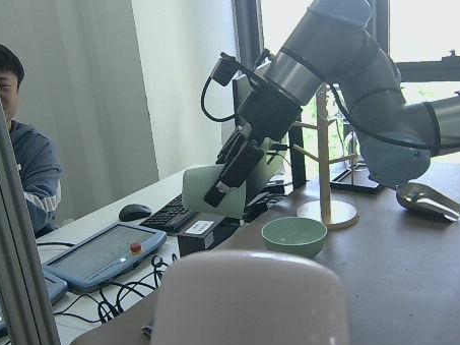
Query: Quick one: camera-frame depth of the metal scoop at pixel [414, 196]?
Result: 113 centimetres
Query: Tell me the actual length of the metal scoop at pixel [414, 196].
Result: 15 centimetres
